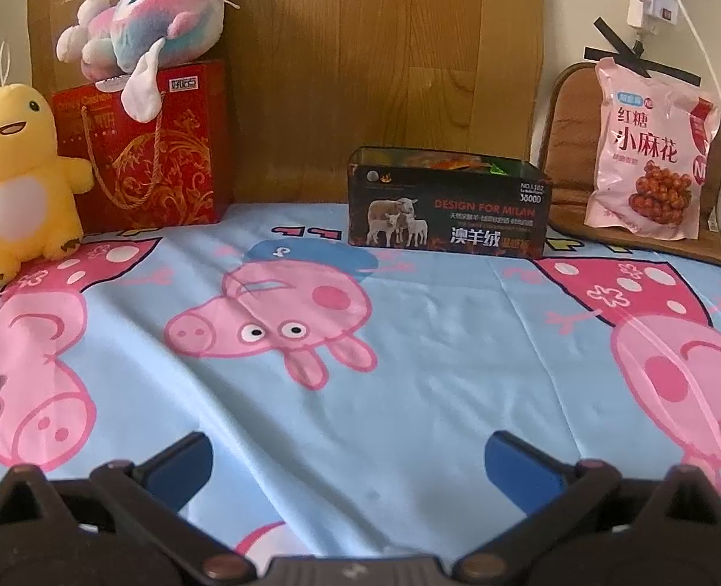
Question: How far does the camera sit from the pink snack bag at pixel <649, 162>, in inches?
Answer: 17.8

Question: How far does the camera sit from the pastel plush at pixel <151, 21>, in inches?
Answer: 13.7

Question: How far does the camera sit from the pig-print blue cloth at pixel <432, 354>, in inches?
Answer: 11.1

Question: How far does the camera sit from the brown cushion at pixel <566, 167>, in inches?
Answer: 21.9

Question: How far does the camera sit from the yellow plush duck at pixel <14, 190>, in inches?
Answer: 13.4

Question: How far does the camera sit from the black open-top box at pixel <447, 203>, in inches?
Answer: 15.9

